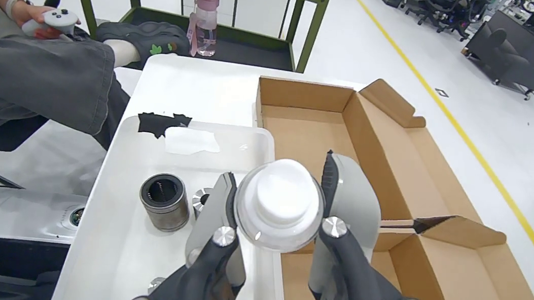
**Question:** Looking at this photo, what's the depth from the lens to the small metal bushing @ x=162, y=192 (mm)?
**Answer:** Roughly 323 millimetres.

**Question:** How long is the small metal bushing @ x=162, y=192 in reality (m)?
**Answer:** About 0.078 metres, I think.

